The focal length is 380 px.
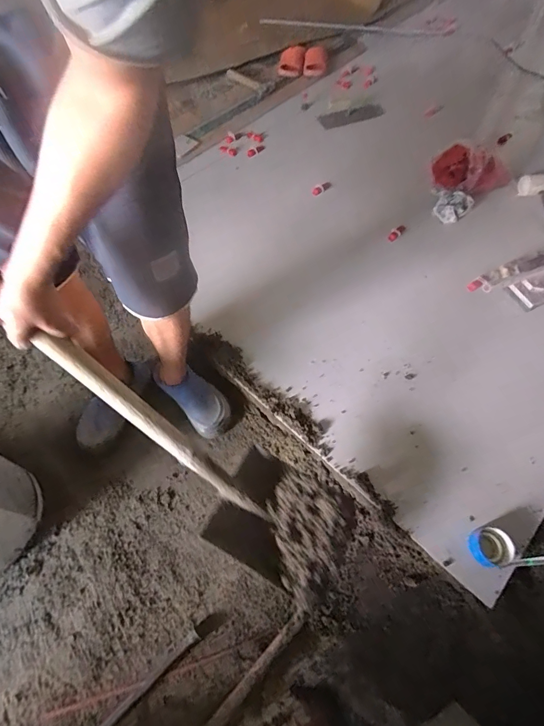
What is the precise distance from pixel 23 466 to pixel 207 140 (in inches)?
52.54

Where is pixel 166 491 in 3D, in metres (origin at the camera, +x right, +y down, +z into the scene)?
(-0.255, 0.311, 0.917)

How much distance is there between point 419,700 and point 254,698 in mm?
311

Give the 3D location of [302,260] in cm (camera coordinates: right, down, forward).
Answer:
(11.3, -37.6, 138.1)

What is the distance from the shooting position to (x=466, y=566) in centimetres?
78.5

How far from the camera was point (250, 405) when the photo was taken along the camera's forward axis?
997 mm

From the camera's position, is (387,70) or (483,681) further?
(387,70)

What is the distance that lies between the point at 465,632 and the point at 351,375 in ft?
1.92

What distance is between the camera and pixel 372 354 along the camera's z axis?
3.379 feet

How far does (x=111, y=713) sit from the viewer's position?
0.71 meters

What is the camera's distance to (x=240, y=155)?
1.46 meters

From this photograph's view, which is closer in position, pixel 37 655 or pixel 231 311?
pixel 37 655

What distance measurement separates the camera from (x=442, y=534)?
81.3 centimetres

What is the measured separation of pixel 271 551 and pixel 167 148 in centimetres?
69.9

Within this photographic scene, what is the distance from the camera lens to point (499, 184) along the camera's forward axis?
4.267ft

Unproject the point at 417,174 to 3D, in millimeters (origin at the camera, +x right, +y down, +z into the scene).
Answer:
(520, -673, 1346)

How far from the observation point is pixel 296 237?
55.37 inches

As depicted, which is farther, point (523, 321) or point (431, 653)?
point (523, 321)

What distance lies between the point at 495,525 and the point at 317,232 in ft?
3.47

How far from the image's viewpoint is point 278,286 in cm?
139.7

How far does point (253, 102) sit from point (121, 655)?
1936mm

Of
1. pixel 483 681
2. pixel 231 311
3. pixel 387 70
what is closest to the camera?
pixel 483 681

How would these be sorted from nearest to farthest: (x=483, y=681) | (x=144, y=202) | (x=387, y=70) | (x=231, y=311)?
(x=144, y=202) < (x=483, y=681) < (x=231, y=311) < (x=387, y=70)
